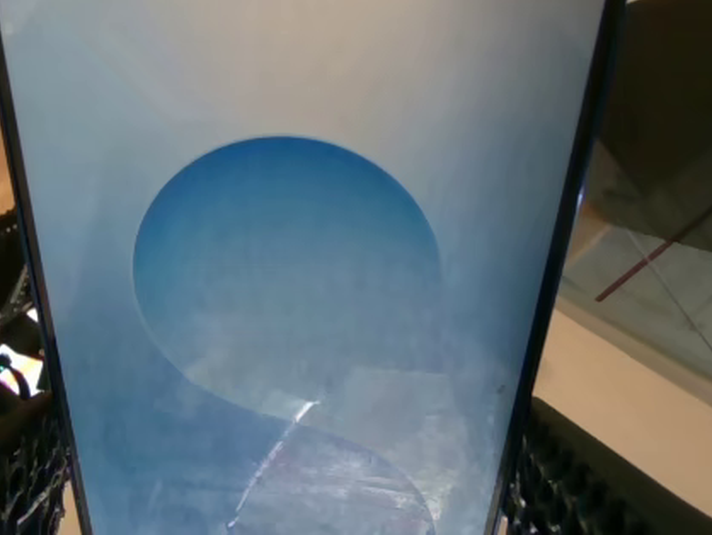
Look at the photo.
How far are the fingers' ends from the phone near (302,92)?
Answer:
Approximately 5.6 cm.
